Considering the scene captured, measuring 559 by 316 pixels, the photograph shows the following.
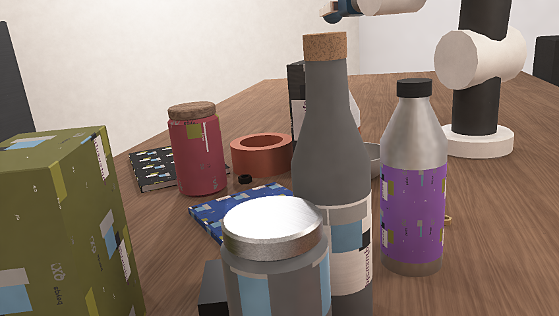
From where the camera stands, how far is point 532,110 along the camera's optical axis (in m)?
0.96

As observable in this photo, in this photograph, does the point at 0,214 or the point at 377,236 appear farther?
the point at 377,236

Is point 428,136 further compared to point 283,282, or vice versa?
point 428,136

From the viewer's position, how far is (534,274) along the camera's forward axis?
38.1 cm

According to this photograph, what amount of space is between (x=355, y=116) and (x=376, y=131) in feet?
1.32

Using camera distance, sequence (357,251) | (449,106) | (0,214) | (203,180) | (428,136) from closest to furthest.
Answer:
(0,214) < (357,251) < (428,136) < (203,180) < (449,106)

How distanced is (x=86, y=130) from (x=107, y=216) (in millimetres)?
66

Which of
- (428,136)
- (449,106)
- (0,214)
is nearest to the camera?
(0,214)

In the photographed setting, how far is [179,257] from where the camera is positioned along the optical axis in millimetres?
462

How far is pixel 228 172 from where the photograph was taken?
714mm

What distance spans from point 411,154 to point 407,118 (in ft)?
0.10

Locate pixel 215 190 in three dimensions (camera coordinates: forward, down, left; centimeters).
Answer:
(62.3, 4.9, 9.6)

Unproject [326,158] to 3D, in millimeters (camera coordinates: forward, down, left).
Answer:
(283, 0, -32)

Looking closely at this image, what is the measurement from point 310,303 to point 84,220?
0.494ft

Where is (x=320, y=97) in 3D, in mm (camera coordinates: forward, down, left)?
(282, -41, -28)

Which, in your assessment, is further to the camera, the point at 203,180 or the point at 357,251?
the point at 203,180

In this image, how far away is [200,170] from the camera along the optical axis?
604 mm

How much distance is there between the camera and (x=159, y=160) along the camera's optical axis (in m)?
0.78

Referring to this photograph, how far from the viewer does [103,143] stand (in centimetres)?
31.1

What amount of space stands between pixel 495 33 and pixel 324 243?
0.54 metres

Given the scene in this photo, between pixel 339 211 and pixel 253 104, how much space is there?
3.498ft

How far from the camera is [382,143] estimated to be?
377 millimetres

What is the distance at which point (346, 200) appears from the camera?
28.9 cm
